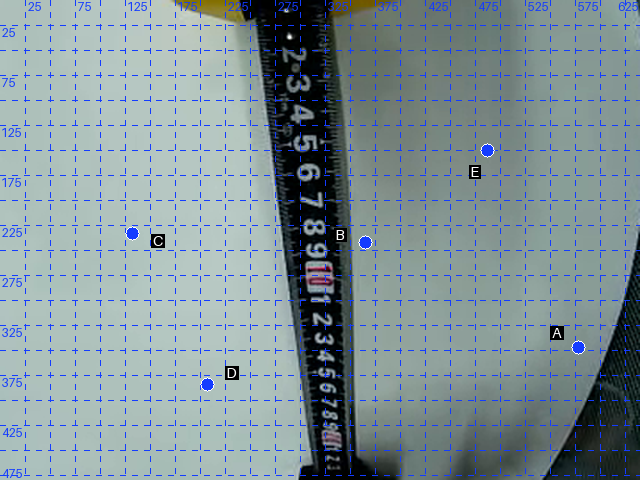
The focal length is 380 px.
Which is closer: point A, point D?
point D
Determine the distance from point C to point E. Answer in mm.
approx. 149 millimetres
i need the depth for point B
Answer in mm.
approx. 149 millimetres
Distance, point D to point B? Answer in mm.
approx. 101 millimetres
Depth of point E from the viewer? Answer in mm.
approx. 143 millimetres
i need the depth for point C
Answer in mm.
approx. 136 millimetres
